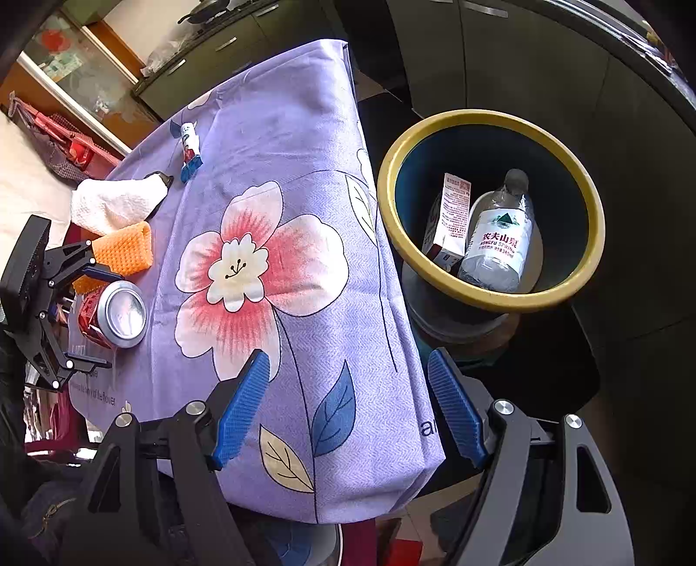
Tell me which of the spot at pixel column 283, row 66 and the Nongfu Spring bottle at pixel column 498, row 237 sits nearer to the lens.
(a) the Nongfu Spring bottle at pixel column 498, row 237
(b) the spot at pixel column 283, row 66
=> a
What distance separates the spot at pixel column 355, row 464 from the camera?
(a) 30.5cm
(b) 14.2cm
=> b
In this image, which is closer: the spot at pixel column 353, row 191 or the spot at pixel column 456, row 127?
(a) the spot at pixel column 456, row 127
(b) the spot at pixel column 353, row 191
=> b
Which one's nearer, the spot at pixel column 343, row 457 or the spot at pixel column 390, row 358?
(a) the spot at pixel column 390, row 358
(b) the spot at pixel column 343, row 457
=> b
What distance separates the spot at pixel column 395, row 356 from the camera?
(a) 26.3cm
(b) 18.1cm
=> b
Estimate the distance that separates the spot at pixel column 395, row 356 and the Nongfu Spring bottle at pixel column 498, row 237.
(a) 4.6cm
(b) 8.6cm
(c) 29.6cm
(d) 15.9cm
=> d
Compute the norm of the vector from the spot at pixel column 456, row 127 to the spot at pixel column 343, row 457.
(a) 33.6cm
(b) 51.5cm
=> a
